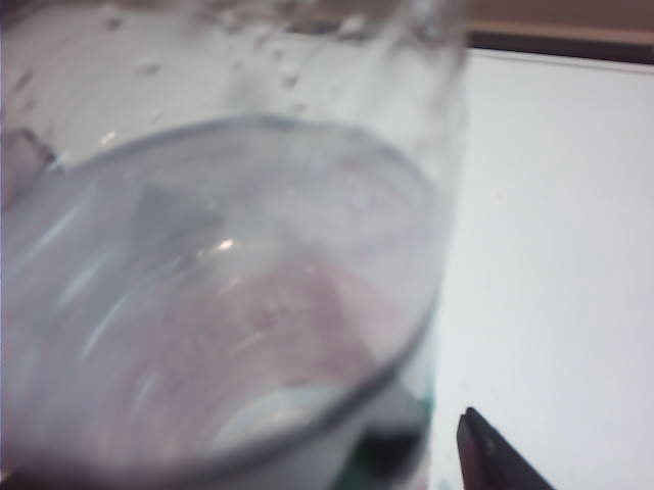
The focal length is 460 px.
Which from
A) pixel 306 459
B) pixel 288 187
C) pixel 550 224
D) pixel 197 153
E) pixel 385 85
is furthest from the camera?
pixel 385 85

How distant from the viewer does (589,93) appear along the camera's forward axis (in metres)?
0.352

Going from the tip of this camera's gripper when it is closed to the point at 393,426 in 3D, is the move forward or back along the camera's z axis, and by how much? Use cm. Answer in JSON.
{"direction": "forward", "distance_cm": 7.3}

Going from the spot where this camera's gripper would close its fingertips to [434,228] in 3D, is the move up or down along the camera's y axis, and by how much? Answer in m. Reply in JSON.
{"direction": "up", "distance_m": 0.046}

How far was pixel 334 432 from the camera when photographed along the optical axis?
0.168 meters

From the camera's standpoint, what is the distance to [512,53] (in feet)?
1.388

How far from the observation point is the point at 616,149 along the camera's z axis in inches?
11.48

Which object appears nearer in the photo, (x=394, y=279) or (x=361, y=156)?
(x=394, y=279)

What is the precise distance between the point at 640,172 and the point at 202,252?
0.254 meters

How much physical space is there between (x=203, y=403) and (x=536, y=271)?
159mm

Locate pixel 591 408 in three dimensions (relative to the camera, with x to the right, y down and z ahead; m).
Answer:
(0.093, 0.059, 0.167)

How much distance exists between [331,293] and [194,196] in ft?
0.413

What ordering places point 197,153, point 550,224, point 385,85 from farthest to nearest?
point 385,85, point 197,153, point 550,224

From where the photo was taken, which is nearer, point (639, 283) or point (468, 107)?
point (639, 283)

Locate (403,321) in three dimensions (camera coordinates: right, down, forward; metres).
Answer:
(0.031, 0.034, 0.204)

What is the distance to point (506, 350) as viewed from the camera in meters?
0.189

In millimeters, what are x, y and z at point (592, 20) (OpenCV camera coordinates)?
(252, -216, 452)

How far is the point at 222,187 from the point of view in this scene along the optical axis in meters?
0.300

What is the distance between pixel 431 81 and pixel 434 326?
0.869 feet

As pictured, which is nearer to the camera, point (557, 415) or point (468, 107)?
point (557, 415)

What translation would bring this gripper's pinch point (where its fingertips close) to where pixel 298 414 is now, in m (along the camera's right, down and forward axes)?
(-0.004, 0.027, 0.078)

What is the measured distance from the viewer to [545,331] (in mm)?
195

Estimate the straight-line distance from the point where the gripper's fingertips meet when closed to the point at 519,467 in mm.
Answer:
44

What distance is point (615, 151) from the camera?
0.290 metres

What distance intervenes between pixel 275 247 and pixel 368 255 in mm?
50

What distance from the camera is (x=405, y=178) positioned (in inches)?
11.44

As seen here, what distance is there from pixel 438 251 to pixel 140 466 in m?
0.160
